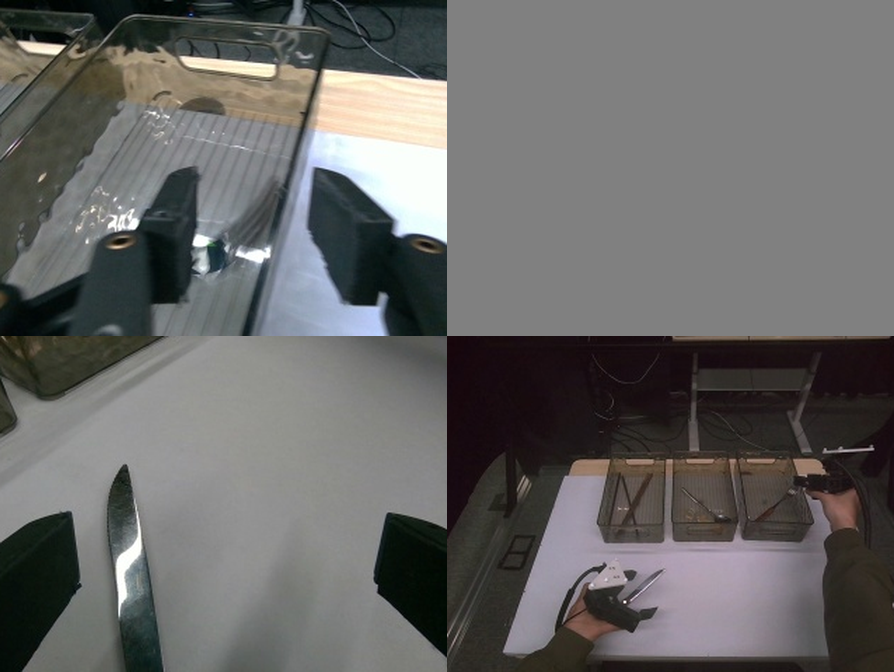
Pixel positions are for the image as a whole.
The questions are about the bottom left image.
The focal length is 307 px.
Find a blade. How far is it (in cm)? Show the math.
Location: (129, 566)
Endpoints: (115, 572), (147, 567)
Apparent span = √((147 − 115)² + (572 − 567)²) = 32 px
Actual span ≈ 1.4 cm
Distance from the camera = focal length × actual span ÷ apparent span = 307 × 1.4 ÷ 32 = 13.4 cm
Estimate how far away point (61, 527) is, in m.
0.08
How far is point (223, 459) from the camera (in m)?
0.18
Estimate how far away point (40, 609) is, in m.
0.07
